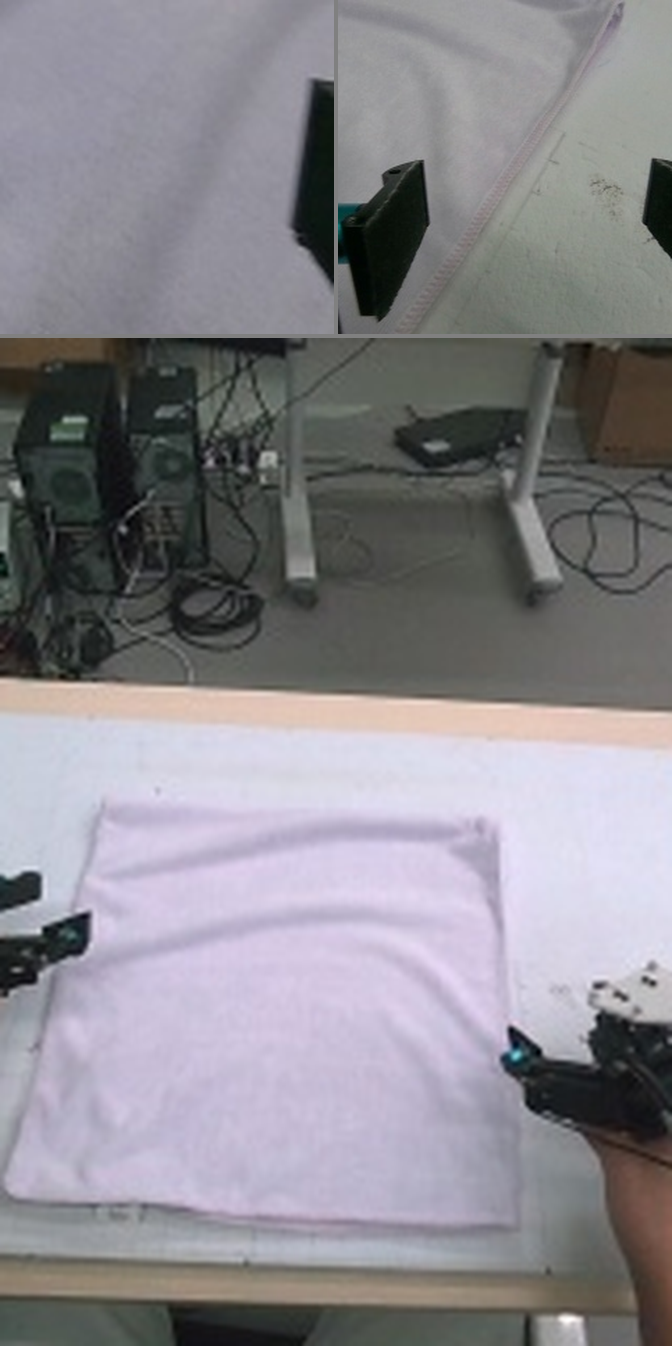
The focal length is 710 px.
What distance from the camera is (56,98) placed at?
211 mm

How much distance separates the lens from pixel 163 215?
19.4 cm

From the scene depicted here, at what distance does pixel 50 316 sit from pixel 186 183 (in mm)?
63

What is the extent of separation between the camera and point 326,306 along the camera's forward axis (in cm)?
19.3

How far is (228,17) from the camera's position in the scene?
11.13 inches

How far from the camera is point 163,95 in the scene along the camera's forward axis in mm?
232

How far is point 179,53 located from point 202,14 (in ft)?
0.104

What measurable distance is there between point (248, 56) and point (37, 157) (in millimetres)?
105

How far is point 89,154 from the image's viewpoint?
20.0 centimetres

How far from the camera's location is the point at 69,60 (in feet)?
0.746

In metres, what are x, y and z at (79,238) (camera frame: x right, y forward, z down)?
(-0.022, 0.178, 0.018)

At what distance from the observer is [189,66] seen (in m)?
0.248

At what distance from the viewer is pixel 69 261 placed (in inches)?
6.76

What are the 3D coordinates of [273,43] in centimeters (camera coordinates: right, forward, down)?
(3.9, 28.0, -4.7)

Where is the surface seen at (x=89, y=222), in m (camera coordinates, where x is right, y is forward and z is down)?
(-0.020, 0.182, 0.014)
